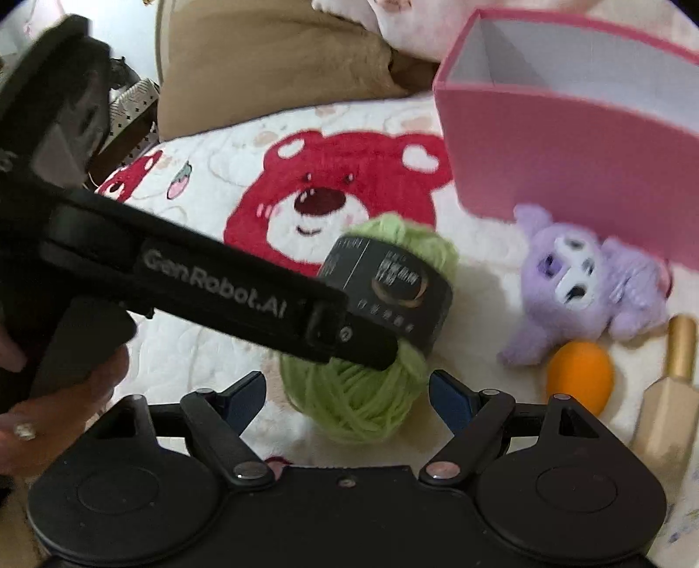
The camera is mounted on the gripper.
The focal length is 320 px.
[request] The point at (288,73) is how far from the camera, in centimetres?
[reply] 36.8
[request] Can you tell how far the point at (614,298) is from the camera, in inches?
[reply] 5.1
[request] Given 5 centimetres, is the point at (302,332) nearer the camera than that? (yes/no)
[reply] no
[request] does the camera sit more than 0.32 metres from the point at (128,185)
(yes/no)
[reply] yes
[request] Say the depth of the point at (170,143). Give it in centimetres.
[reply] 57.9
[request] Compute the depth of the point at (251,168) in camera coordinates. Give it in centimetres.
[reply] 37.2
